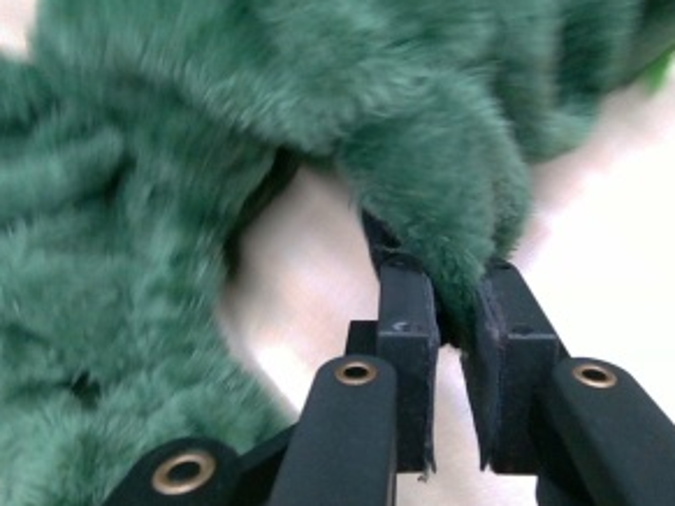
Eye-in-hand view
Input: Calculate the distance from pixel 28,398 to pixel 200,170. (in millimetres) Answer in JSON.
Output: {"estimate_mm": 62}
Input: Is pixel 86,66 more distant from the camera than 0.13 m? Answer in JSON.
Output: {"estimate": false}
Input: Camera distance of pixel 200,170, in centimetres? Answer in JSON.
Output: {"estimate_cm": 11.3}
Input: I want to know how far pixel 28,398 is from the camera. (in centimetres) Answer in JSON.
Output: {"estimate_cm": 11.6}
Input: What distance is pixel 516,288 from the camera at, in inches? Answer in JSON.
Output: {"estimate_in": 3.3}
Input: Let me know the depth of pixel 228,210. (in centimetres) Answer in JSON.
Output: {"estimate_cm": 12.1}
